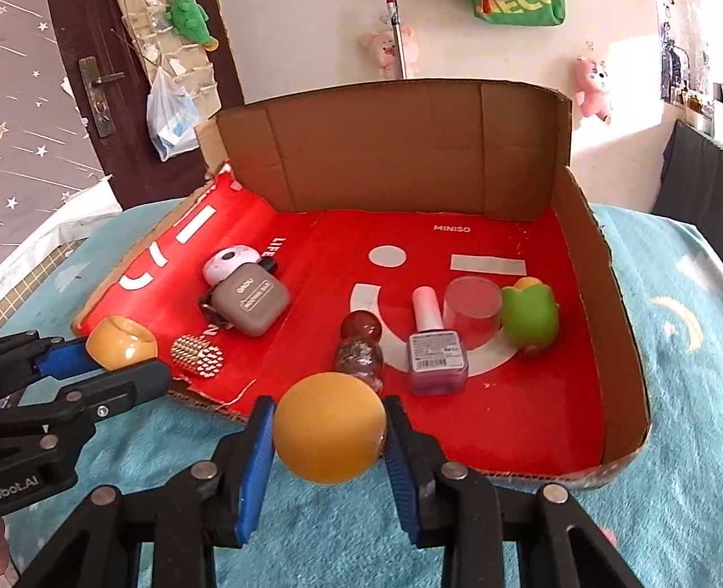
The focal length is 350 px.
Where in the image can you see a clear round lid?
(470, 301)

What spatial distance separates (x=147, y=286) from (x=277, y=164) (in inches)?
7.51

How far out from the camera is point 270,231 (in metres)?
0.372

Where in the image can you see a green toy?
(530, 315)

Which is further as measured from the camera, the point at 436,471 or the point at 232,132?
the point at 232,132

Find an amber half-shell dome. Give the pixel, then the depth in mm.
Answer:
(329, 434), 99 mm

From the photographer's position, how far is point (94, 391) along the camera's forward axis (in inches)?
4.05

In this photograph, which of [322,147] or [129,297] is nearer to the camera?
[129,297]

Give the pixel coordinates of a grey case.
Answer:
(249, 303)

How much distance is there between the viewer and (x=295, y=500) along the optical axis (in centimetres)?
15.9

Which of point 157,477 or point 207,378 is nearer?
point 157,477

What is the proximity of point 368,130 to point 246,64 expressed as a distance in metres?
1.322

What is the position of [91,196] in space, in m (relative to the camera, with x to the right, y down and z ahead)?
(-0.663, -0.261, 0.652)

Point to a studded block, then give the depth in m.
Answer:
[198,357], 0.212 m

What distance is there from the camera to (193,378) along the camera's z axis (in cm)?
21.9

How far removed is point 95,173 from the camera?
25.75 inches

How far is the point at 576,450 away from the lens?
0.466ft

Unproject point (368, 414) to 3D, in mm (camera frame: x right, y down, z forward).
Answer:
(3, 37, 104)

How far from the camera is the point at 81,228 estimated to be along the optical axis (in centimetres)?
62.5

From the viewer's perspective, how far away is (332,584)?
0.403ft

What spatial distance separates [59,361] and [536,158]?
38.1 centimetres

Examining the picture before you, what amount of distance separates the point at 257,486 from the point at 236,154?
37.5cm
